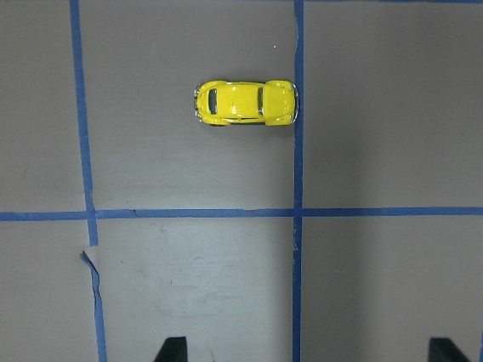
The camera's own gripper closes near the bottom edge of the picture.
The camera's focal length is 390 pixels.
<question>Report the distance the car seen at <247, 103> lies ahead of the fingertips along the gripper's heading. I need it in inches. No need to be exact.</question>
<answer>11 inches</answer>
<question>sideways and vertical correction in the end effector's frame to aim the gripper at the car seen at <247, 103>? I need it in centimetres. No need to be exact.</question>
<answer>Left by 4 centimetres, up by 14 centimetres</answer>
